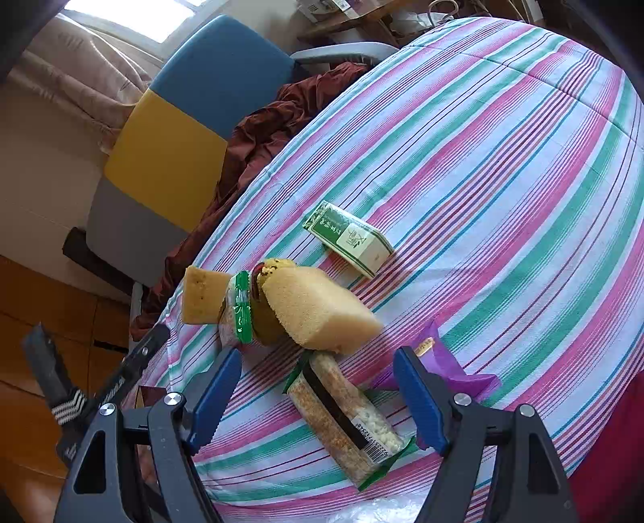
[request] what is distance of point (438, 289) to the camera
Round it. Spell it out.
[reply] fifteen centimetres
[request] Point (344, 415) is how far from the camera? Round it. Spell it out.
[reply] fourteen centimetres
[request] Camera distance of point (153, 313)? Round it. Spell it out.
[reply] fifty-eight centimetres
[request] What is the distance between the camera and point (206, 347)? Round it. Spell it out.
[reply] thirty-one centimetres
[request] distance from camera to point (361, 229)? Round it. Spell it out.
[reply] seventeen centimetres
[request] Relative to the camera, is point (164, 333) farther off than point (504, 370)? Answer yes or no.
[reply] yes
